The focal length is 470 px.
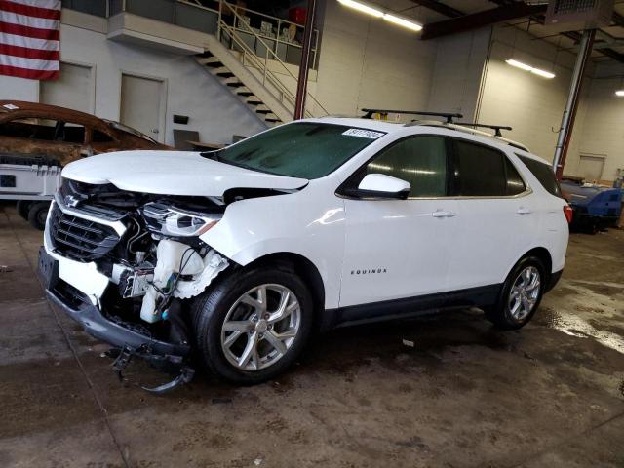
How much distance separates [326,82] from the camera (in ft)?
49.4

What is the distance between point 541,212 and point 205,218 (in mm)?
3107

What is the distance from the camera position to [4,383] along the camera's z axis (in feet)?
8.53

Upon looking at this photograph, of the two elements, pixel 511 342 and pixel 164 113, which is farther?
pixel 164 113

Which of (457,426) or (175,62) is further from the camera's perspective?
(175,62)

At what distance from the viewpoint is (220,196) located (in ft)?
8.35

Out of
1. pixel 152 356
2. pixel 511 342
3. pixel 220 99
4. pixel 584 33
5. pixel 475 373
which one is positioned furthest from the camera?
pixel 220 99

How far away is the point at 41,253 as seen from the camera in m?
2.90

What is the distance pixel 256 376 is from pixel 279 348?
208 millimetres

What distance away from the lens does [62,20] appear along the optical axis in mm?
10445

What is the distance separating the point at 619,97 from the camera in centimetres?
2042

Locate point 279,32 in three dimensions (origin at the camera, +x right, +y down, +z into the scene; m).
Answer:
(-0.95, -5.85, 13.77)

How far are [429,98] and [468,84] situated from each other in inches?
66.1

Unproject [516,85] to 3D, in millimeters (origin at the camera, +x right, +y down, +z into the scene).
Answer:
(7653, -5571, 17766)

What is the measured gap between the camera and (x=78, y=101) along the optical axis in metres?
11.3

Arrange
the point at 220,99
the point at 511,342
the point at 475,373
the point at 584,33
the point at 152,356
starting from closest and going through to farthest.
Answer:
the point at 152,356
the point at 475,373
the point at 511,342
the point at 584,33
the point at 220,99

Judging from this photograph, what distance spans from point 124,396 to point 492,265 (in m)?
2.87

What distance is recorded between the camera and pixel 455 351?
3.79m

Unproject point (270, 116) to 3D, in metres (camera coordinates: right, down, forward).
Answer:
(-1.18, -3.34, 13.49)

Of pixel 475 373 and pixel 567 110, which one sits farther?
pixel 567 110

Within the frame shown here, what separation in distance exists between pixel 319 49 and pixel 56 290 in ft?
44.4

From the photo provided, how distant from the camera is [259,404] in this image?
268 centimetres

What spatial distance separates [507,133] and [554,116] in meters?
3.77
